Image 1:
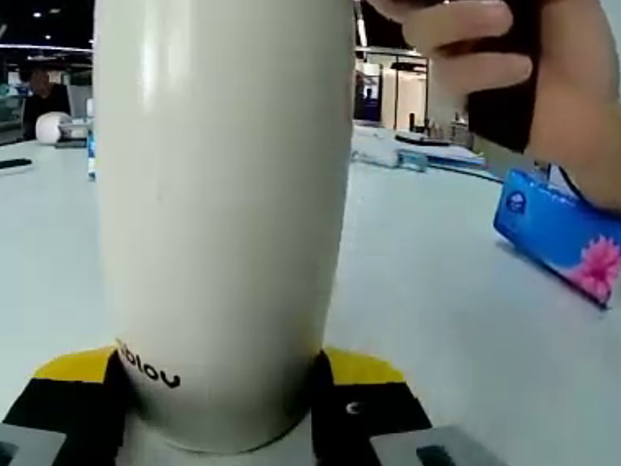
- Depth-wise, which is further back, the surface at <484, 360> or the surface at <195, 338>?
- The surface at <484, 360>
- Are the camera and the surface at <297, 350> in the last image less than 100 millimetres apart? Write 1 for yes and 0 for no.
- 1
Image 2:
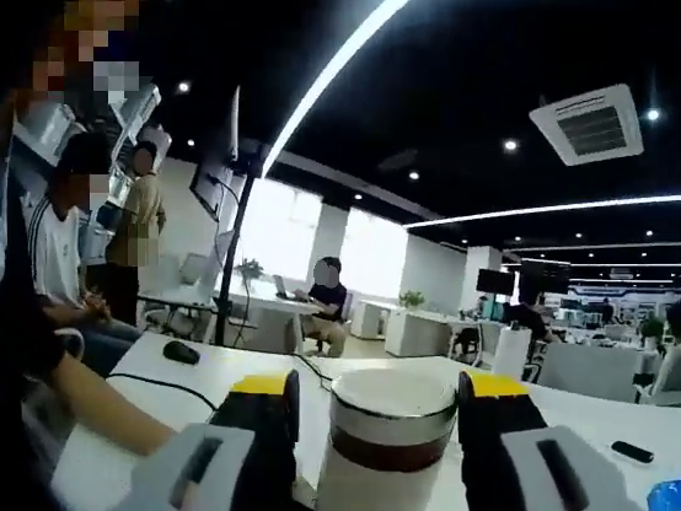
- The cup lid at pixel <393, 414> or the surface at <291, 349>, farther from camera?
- The surface at <291, 349>
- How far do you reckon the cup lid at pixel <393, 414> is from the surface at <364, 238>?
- 5283 millimetres
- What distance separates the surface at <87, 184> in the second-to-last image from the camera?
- 339 millimetres
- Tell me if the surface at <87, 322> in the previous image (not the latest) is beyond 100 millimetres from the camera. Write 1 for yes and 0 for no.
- 1
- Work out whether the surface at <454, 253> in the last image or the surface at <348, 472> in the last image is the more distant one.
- The surface at <454, 253> in the last image
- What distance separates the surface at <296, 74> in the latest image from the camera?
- 2166 millimetres
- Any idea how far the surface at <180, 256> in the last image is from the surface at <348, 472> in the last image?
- 4338 millimetres
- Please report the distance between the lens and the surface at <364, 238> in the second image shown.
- 5326 millimetres
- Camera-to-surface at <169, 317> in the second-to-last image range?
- 67 millimetres
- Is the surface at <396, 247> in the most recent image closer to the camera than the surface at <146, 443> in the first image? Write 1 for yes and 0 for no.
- 0
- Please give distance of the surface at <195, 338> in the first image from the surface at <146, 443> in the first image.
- 49 millimetres
